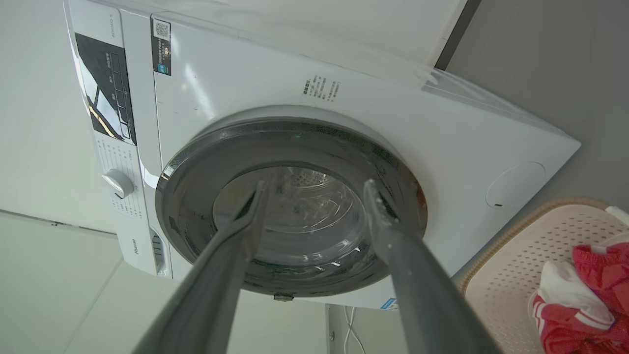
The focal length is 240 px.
Is point (171, 80) in excess of 70 cm from the lens? Answer in JSON.
=> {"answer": false}
Can you tell me which is farther away, point (439, 127) or point (493, 78)? Answer in JSON.
=> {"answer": "point (493, 78)"}
Could you check which is nearer to the camera, point (272, 241) or point (219, 208)? Answer in JSON.
=> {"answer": "point (219, 208)"}
